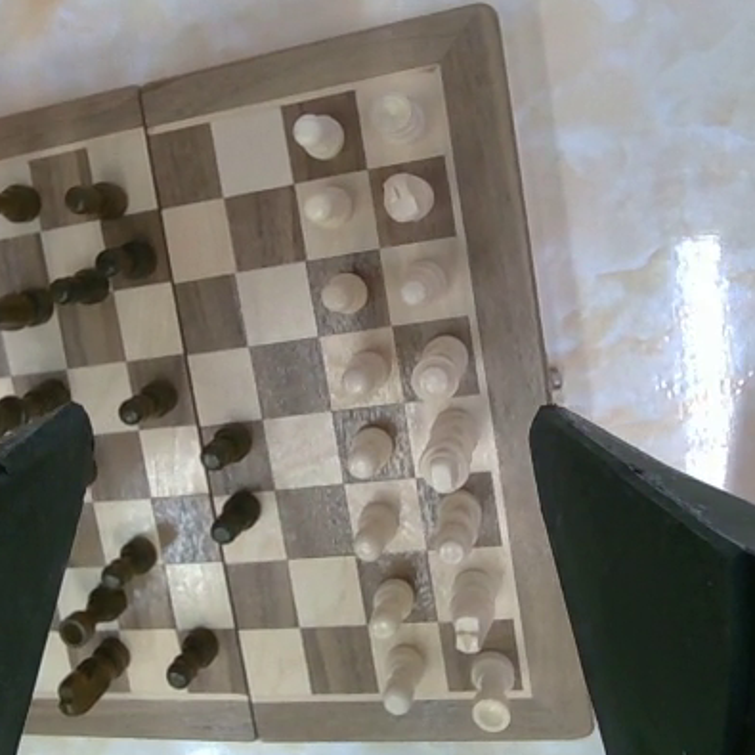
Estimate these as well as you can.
Operator: If this photo were cropped to just its left half, would most of the dark pawn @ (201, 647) survive the crop?
Robot: yes
Operator: Would at least one of these be false in the camera view: 'the dark pawn is left of the gripper', 'the gripper is right of the dark pawn'?
Robot: no
